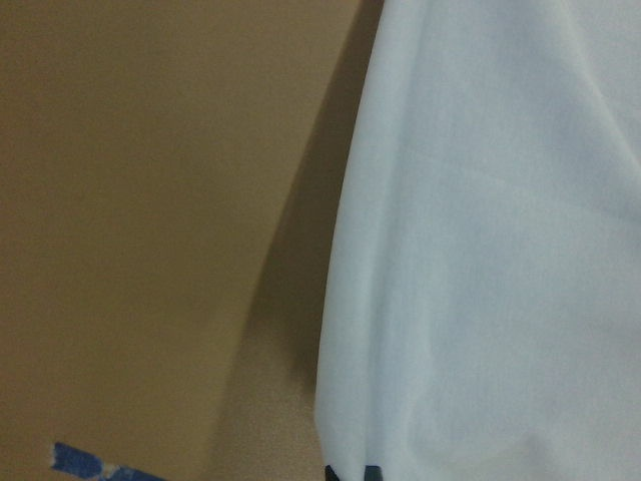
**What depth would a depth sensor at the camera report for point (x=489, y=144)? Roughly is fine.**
197 mm

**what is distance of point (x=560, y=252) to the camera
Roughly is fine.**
202 mm

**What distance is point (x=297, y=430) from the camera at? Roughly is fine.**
191 mm

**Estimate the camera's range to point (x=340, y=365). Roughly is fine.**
174 mm

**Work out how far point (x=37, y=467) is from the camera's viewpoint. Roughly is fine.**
174 mm

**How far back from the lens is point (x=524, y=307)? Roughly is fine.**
200 mm

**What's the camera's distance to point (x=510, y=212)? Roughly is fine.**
197 mm

